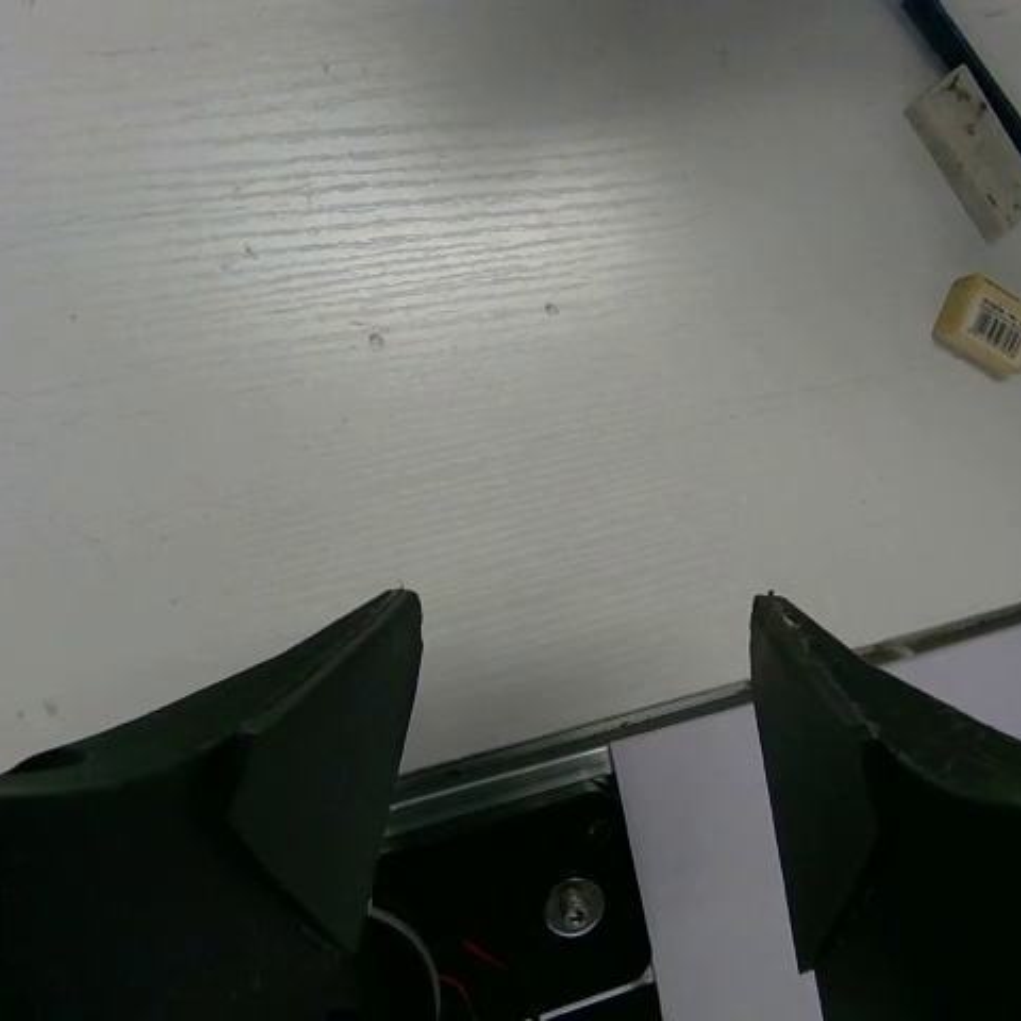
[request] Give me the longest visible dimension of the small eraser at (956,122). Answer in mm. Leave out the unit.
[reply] 54
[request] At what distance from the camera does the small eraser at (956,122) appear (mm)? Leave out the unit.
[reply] 274
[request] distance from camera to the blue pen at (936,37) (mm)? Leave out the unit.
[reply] 277
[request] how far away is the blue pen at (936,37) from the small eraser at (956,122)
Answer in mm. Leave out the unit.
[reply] 30
